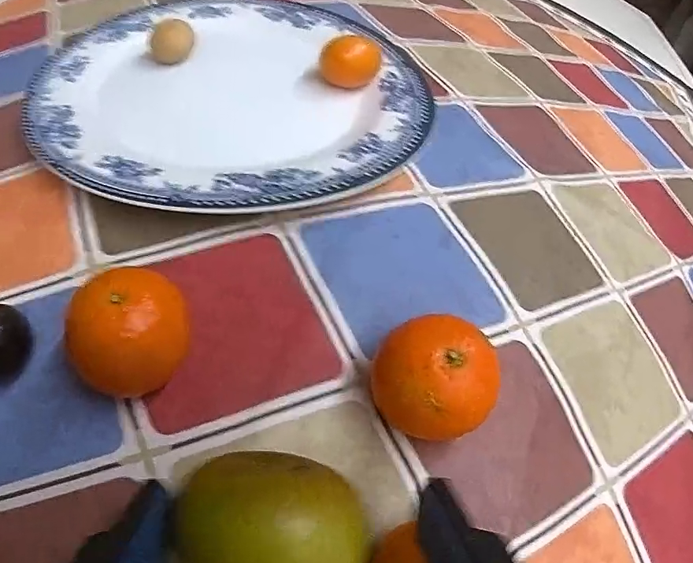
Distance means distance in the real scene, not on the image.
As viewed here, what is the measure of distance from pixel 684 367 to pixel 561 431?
4.12 inches

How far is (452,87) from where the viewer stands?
297 mm

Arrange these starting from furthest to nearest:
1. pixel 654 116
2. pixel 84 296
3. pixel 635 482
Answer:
1. pixel 654 116
2. pixel 635 482
3. pixel 84 296

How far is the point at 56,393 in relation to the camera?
135 mm

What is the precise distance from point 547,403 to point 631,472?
51 mm

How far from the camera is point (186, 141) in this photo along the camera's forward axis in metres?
0.210

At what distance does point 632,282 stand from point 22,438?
11.20 inches

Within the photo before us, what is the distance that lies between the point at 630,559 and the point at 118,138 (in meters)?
0.284

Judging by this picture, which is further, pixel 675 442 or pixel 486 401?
pixel 675 442

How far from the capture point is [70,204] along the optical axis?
0.594 ft

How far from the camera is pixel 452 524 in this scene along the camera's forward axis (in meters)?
0.089

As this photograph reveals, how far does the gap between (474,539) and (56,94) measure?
0.862 feet

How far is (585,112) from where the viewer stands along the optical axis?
1.109ft

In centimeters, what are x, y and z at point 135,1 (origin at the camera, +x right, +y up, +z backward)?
(-15.3, 22.6, -30.8)

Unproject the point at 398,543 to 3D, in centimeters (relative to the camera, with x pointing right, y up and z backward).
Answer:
(1.6, -7.0, -11.8)

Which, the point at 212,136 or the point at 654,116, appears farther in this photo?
the point at 654,116

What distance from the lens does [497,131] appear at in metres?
0.277

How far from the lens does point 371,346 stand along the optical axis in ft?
0.561

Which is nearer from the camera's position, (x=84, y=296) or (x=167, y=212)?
(x=84, y=296)

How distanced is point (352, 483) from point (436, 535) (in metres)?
0.053

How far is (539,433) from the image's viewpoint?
0.166 meters

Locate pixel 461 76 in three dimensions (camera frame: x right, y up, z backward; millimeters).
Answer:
(82, 144, -311)

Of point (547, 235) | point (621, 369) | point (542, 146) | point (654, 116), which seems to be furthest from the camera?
point (654, 116)
